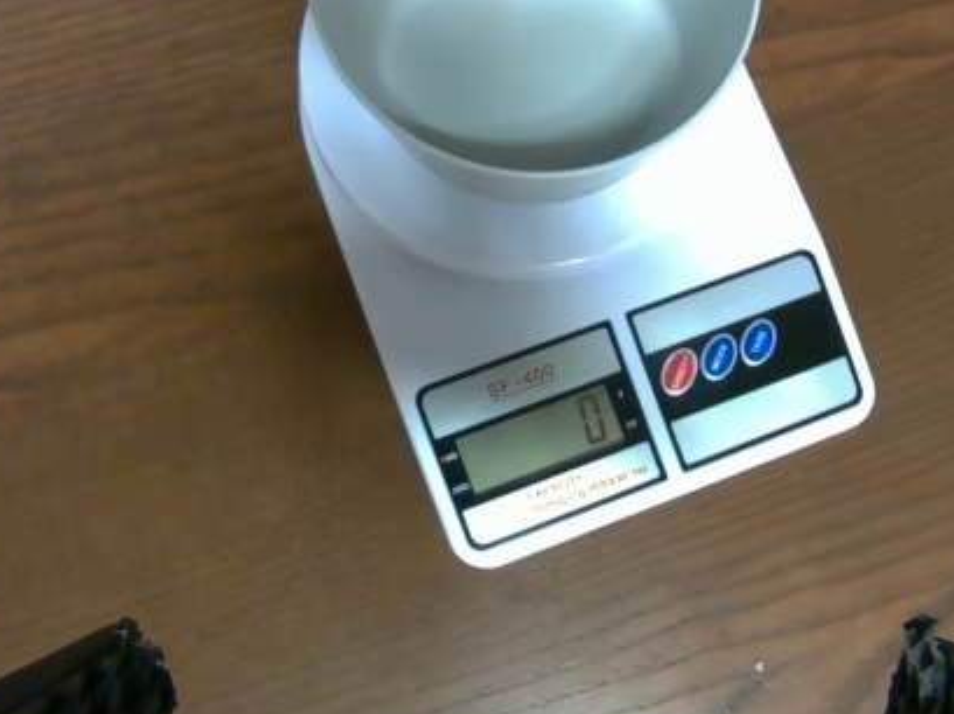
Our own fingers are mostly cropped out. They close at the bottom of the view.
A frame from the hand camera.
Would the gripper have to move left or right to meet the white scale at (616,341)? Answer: right
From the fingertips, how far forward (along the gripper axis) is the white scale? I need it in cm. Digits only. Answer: 16.1
